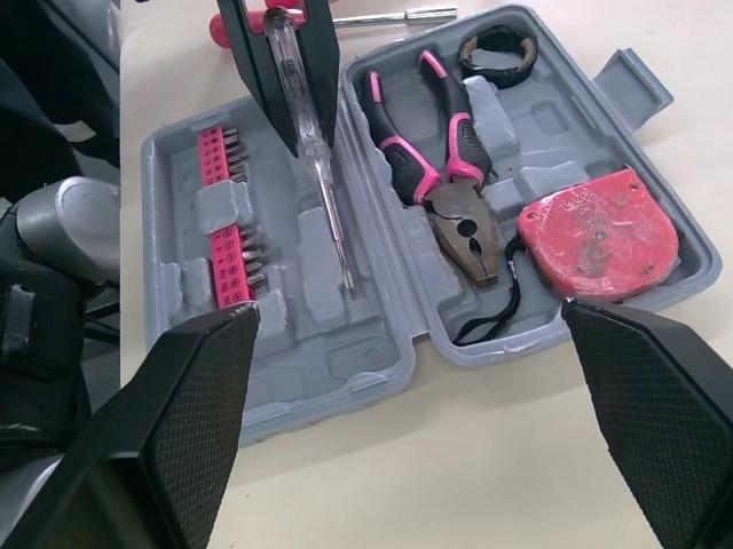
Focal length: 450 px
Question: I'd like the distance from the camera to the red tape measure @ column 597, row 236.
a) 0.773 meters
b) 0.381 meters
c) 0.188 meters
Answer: c)

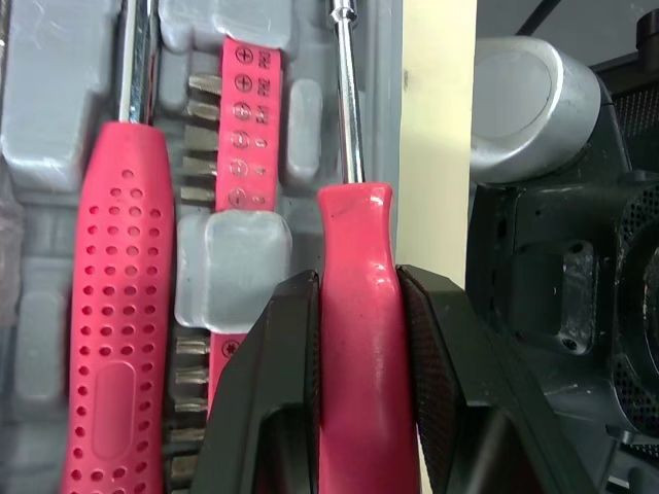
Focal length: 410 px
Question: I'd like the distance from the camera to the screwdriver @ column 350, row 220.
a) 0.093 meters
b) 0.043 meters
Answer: a)

